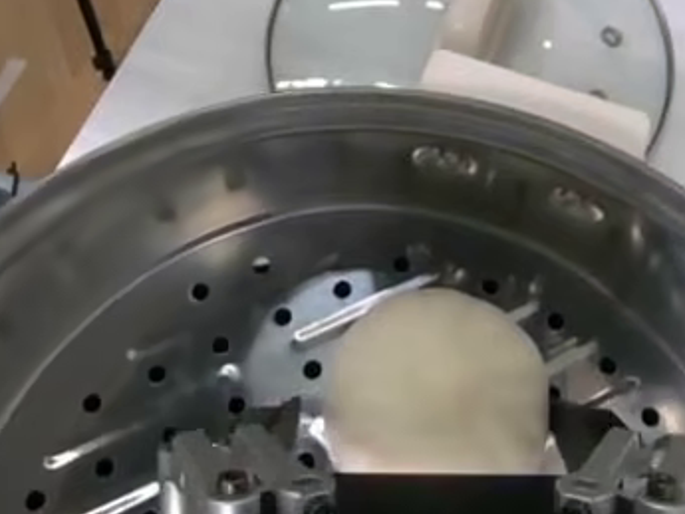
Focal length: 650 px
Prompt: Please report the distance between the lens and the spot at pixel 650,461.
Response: About 158 mm.

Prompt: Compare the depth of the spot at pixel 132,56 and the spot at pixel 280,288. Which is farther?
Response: the spot at pixel 132,56

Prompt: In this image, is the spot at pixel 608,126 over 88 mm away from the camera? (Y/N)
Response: Y

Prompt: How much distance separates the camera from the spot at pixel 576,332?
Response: Depth: 235 mm.

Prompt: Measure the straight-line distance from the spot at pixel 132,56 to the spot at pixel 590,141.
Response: 382 mm

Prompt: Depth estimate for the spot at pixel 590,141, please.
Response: It's about 185 mm away.

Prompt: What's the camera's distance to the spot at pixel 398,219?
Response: Somewhere near 255 mm.

